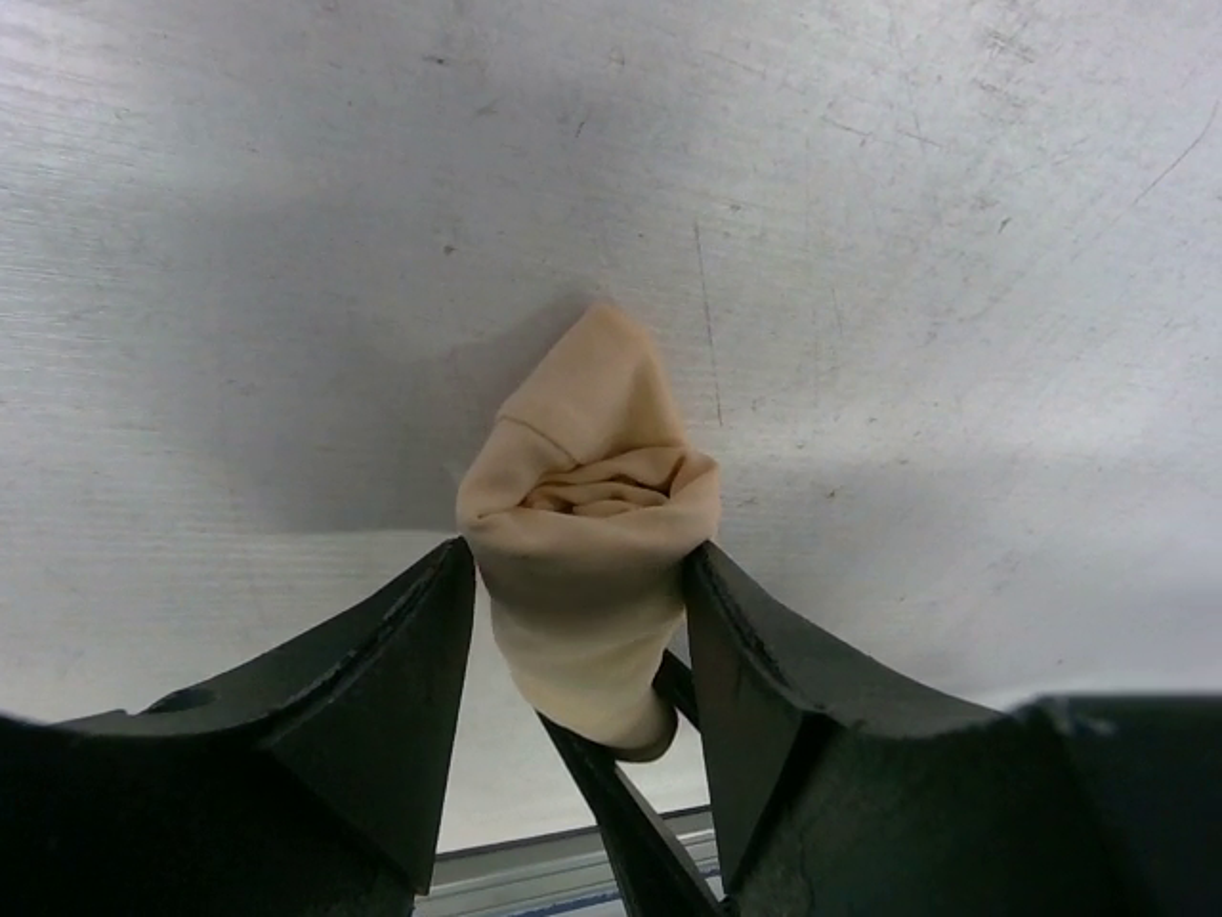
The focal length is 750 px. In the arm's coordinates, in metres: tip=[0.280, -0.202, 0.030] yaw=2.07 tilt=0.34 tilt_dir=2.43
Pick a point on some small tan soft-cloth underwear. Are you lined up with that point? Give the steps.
Small tan soft-cloth underwear: pixel (587, 495)
Where the gripper would land: (581, 553)
Error right in the picture ≈ 0.000 m
Error up in the picture ≈ 0.018 m
Picture right, in the arm's axes = (cos(yaw), sin(yaw)) = (cos(2.07), sin(2.07)) = (-0.479, 0.878)
Picture up, in the arm's axes = (-sin(yaw), cos(yaw)) = (-0.878, -0.479)
Move = error right × picture right + error up × picture up = 0.000 × (-0.479, 0.878) + 0.018 × (-0.878, -0.479) = (-0.016, -0.009) m
Target = tip + move = (0.280, -0.202) + (-0.016, -0.009) = (0.264, -0.211) m
Length of the move = √((-0.016)² + (-0.009)²) = 0.018 m
Lined up (within 0.02 m)? 0.018 < 0.02, so yes
